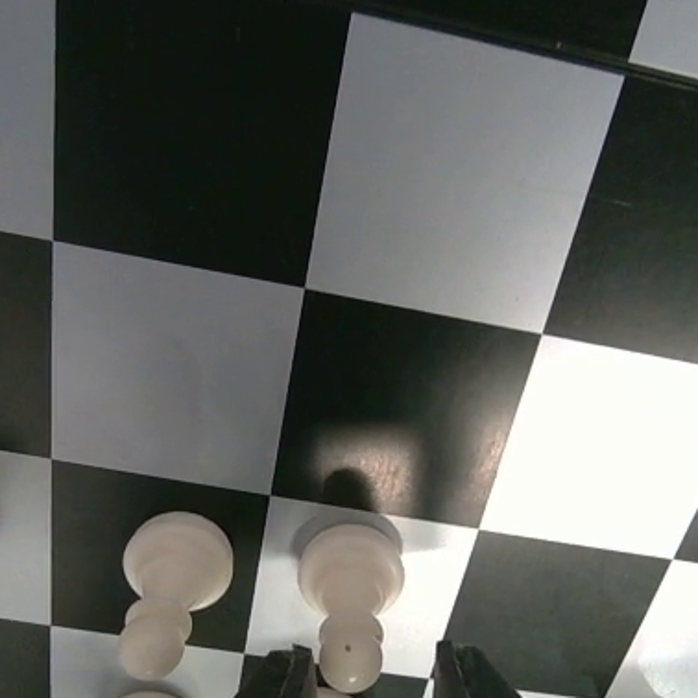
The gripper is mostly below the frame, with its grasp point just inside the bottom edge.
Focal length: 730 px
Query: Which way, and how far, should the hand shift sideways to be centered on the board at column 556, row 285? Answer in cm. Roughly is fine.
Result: 2 cm right
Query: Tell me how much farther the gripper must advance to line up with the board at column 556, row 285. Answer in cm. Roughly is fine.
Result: 2 cm
